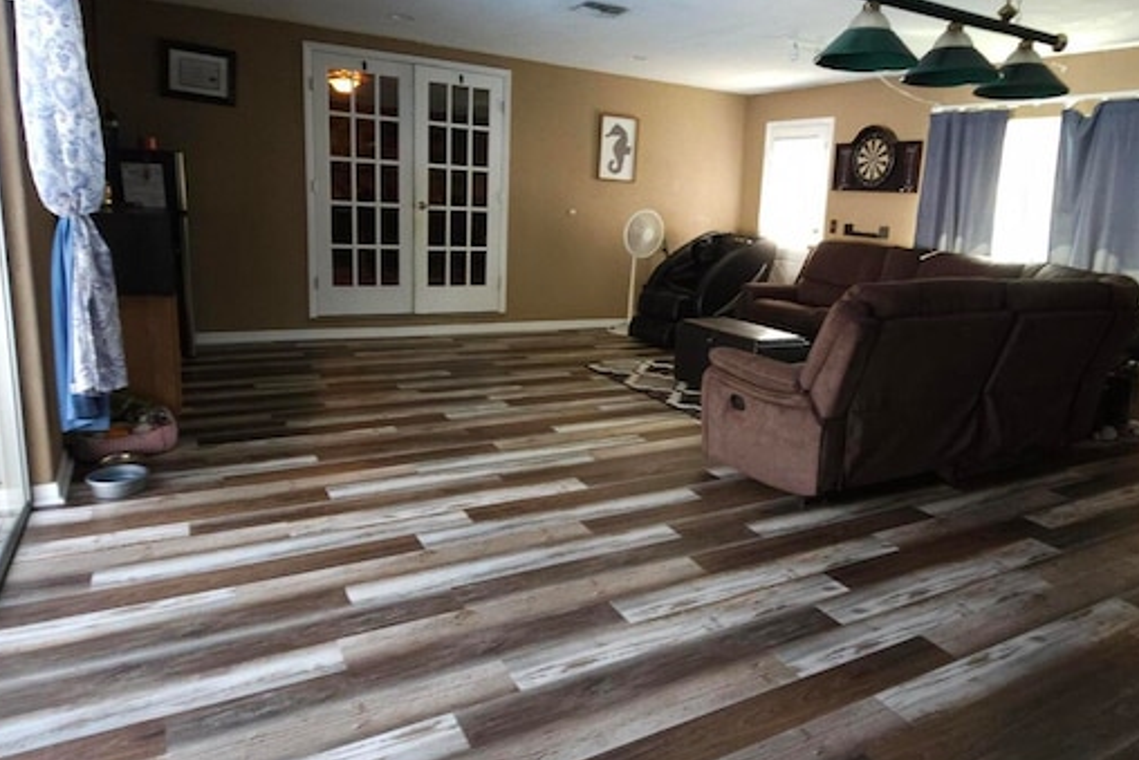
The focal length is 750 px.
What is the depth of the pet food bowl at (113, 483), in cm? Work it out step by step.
Edge pixels: (83, 480), (149, 480)
Real size ≈ 26.8 cm
Apparent size = 149 - 83 = 66 px
Distance from the camera = focal length * real size / apparent size = 750 * 26.8 / 66 = 304.5 cm
